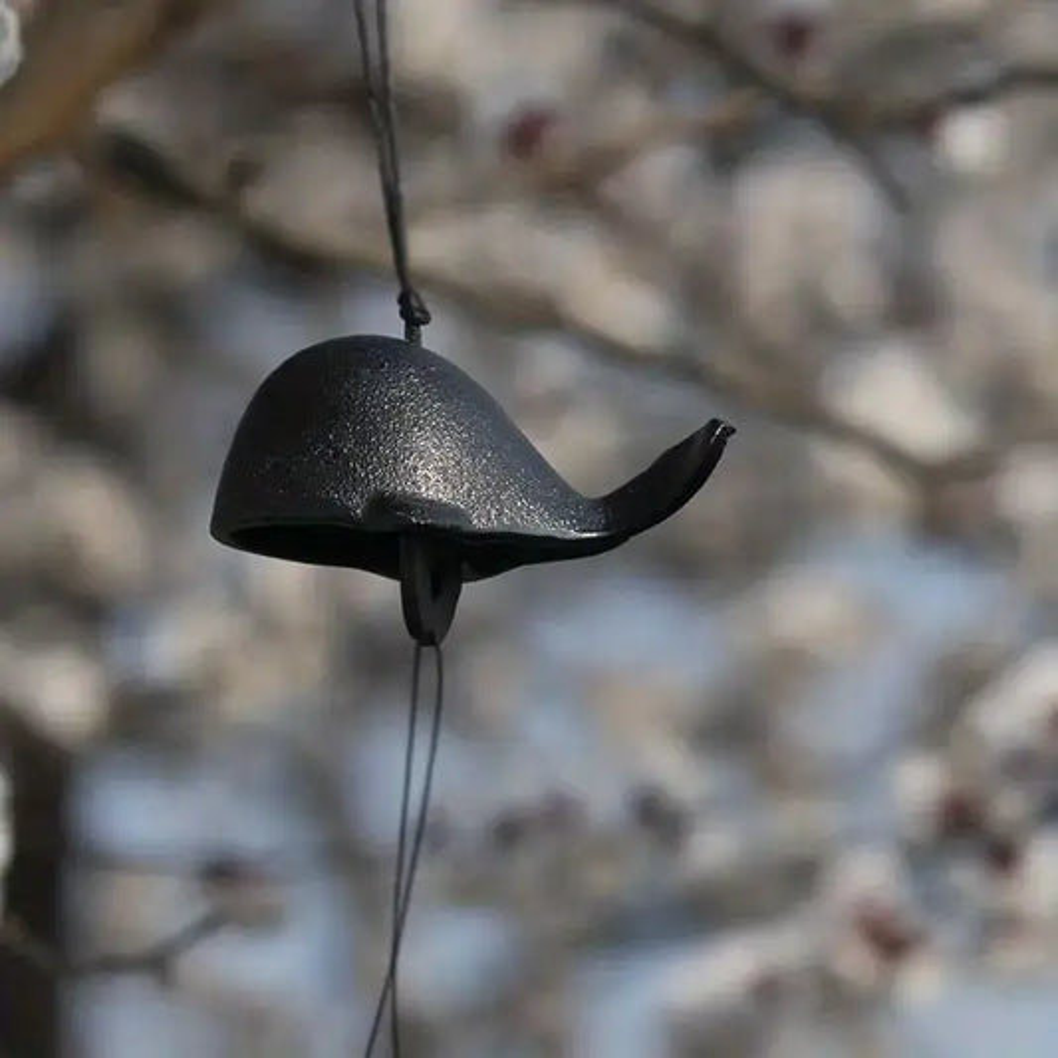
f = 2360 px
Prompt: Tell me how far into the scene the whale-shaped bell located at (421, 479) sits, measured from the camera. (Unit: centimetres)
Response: 36.7 centimetres

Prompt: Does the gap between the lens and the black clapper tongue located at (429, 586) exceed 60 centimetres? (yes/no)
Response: no

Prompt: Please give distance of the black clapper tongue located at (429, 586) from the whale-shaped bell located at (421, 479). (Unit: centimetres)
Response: 2.2 centimetres

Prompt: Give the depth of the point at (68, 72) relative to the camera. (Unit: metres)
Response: 0.520 metres

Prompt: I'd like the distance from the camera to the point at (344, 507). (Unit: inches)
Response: 14.4 inches

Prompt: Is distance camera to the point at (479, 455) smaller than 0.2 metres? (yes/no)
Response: no

